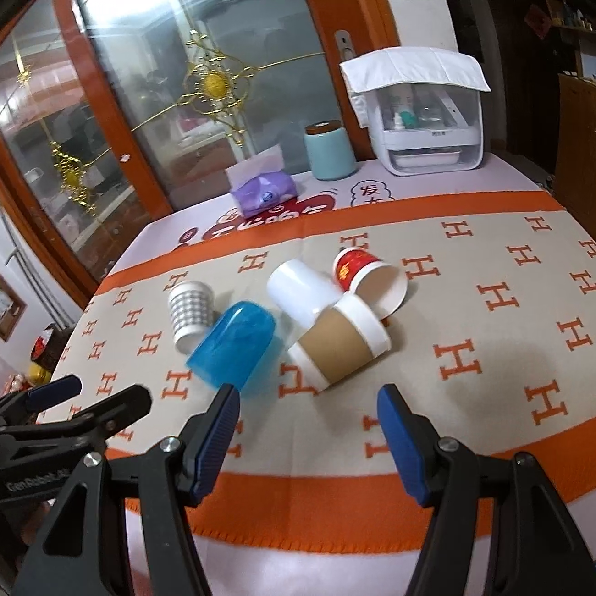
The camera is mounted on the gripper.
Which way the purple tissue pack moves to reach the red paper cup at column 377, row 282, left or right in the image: right.
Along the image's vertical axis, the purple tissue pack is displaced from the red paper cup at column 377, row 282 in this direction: up.
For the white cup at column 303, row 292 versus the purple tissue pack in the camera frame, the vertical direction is down.
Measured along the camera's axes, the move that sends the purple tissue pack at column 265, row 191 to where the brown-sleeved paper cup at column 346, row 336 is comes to 12.8 centimetres to the right, 28.8 centimetres down and 31.1 centimetres back.
